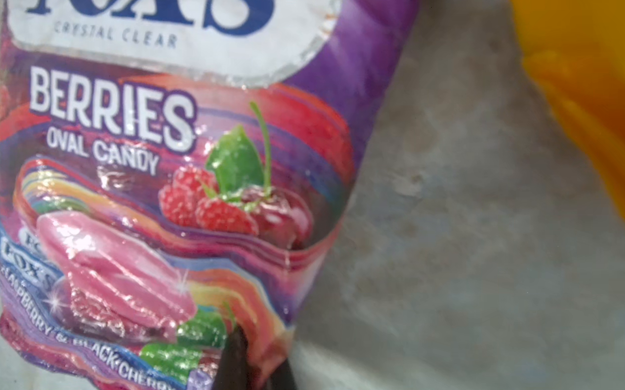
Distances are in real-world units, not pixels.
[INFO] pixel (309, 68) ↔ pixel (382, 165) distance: 0.04 m
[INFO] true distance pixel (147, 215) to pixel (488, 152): 0.08 m
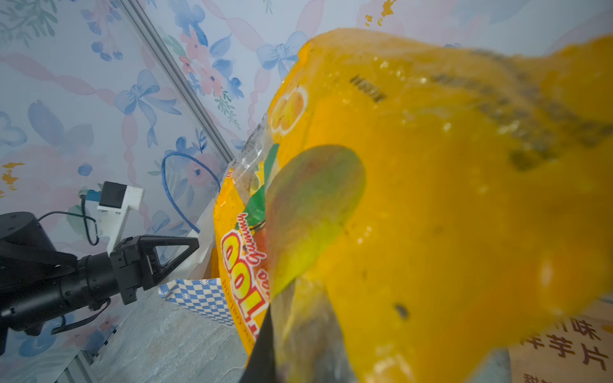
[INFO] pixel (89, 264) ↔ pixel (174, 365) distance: 0.38 m
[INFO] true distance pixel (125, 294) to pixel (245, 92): 0.54 m
